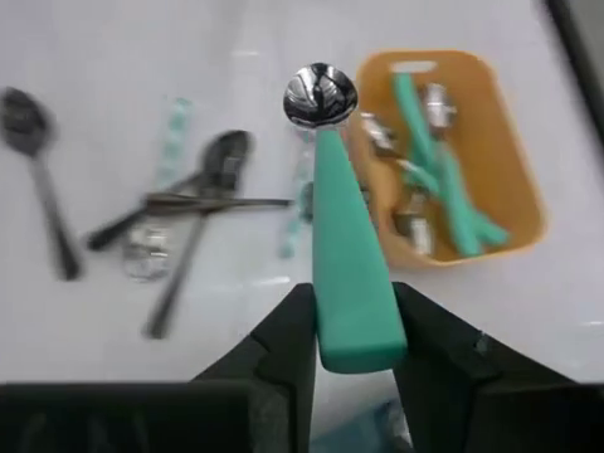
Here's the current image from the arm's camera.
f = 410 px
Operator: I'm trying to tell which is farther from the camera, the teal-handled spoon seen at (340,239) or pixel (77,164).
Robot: Pixel (77,164)
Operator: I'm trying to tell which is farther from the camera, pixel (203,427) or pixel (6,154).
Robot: Pixel (6,154)
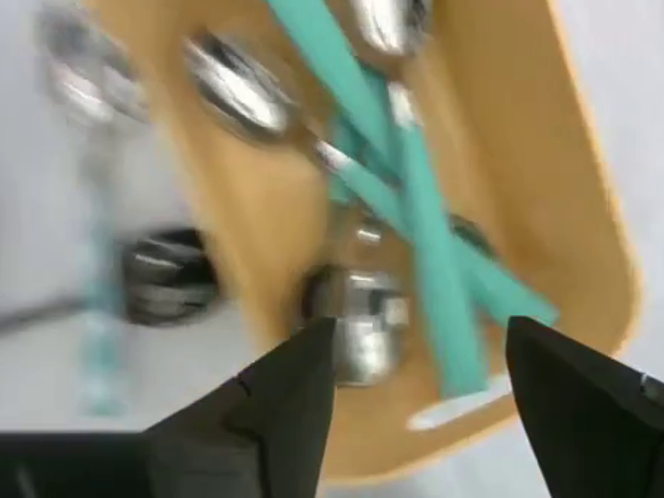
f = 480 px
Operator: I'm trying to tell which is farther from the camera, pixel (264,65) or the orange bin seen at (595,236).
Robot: Pixel (264,65)
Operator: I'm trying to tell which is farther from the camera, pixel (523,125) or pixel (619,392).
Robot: Pixel (523,125)
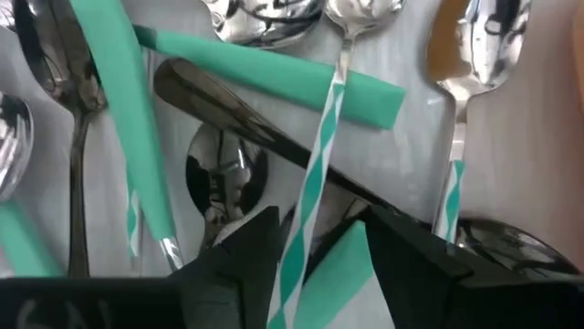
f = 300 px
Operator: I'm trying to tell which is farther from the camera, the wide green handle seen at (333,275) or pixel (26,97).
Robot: Pixel (26,97)
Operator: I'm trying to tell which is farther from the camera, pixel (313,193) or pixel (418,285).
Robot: Pixel (313,193)
